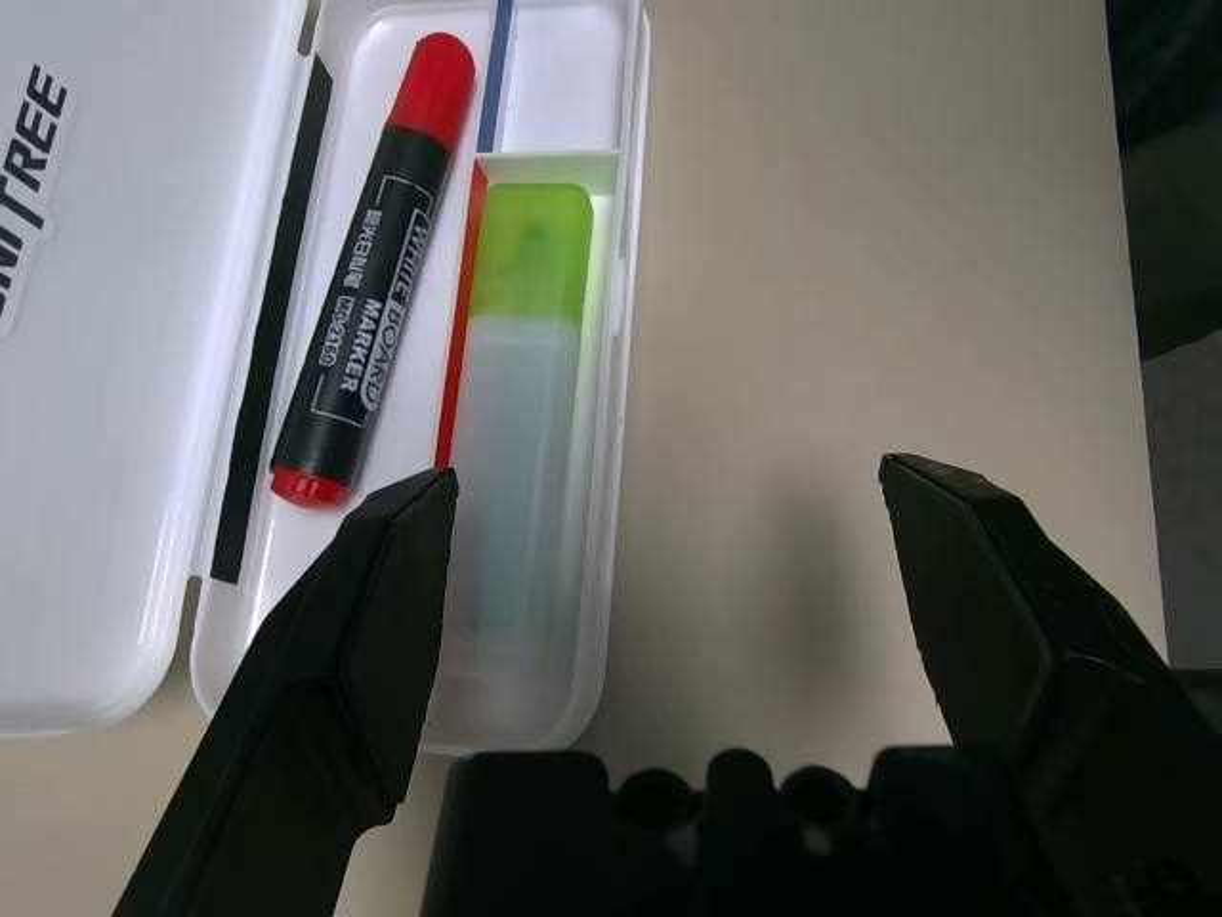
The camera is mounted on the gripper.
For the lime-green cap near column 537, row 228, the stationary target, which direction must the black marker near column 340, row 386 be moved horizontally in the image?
right
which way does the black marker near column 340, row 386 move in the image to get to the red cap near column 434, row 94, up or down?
up
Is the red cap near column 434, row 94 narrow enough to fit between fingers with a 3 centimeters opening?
yes
